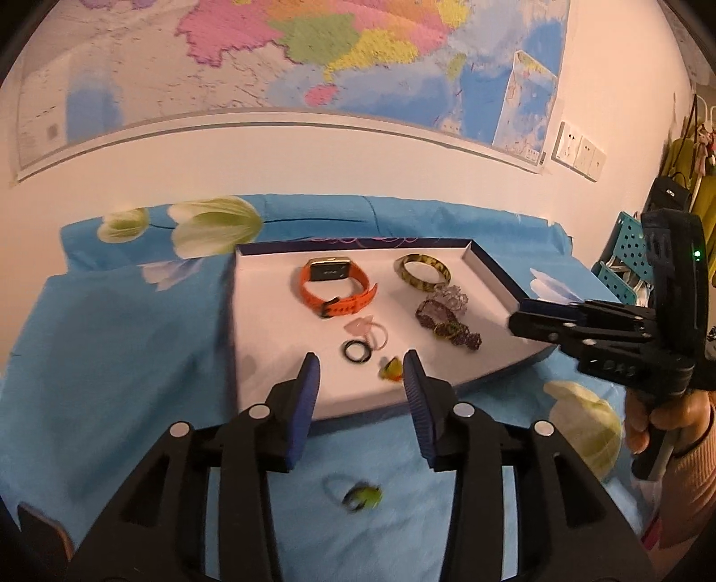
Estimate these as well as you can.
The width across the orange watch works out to 6.8 centimetres.
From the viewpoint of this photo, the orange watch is 26.7 centimetres away.
